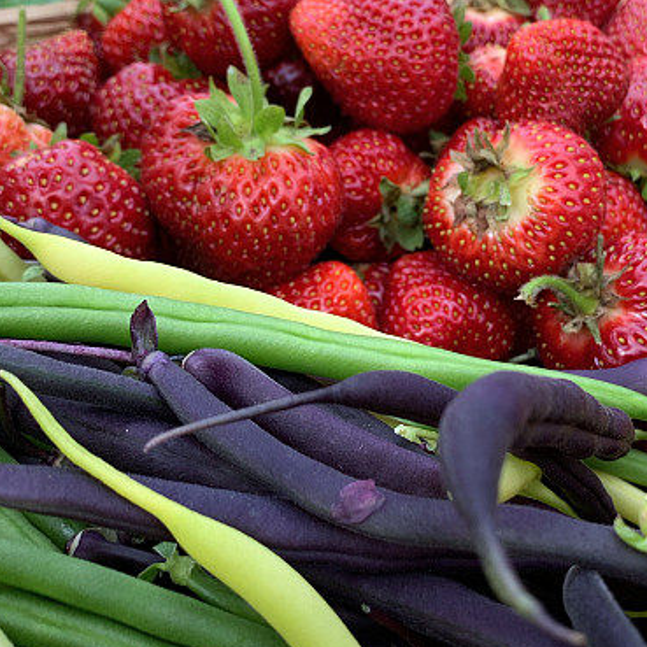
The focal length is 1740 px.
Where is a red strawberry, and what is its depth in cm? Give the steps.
Location: (241, 184)
Edge pixels: (165, 111), (314, 256)
Size in pixels = √((314 − 165)² + (256 − 111)²) = 208 px
True size ≈ 4.5 cm
Distance = focal length × true size ÷ size in pixels = 1740 × 4.5 ÷ 208 = 37.6 cm
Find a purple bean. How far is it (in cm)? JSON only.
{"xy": [440, 518], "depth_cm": 31.0}
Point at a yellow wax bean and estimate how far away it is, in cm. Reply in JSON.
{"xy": [265, 598], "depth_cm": 30.8}
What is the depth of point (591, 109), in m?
0.40
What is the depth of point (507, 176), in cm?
37.5
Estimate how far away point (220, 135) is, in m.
0.37
